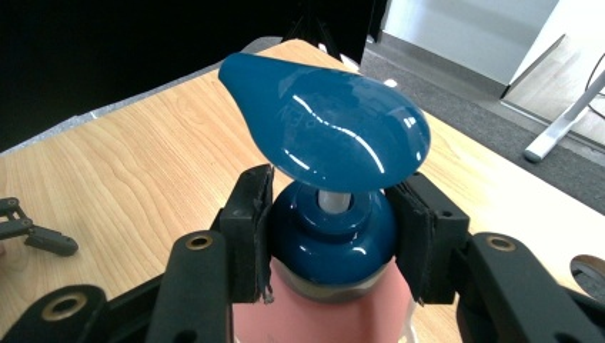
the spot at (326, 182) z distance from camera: 5.9 centimeters
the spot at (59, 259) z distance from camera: 30.4 centimeters
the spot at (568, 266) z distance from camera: 30.7 centimeters
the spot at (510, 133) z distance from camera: 137.1 centimeters
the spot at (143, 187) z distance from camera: 36.1 centimeters
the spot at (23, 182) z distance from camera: 36.5 centimeters
